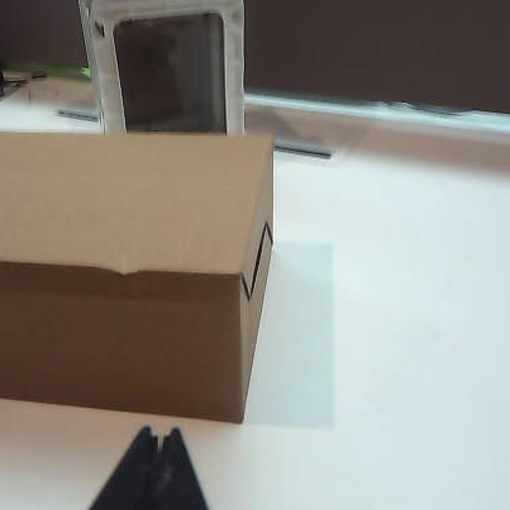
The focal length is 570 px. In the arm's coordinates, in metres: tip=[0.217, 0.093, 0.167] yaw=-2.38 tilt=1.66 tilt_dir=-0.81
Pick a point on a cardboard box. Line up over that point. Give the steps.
Cardboard box: pixel (36, 267)
Where the gripper would land: below the image
Gap right in the image ≈ -0.078 m
Gap up in the image ≈ 0.157 m
Image right, in the arm's axes = (cos(yaw), sin(yaw)) = (cos(-2.38), sin(-2.38)) = (-0.724, -0.690)
Image up, in the arm's axes = (-sin(yaw), cos(yaw)) = (0.690, -0.724)
Move = gap right * image right + gap up * image up = -0.078 * (-0.724, -0.690) + 0.157 * (0.690, -0.724) = (0.165, -0.060) m
Goal = tip + move = (0.217, 0.093) + (0.165, -0.060) = (0.382, 0.033) m
Length of the move = sqrt(0.165^2 + (-0.060)^2) = 0.176 m
Lined up to begin with (within 0.02 m)? 0.176 >= 0.02, so no
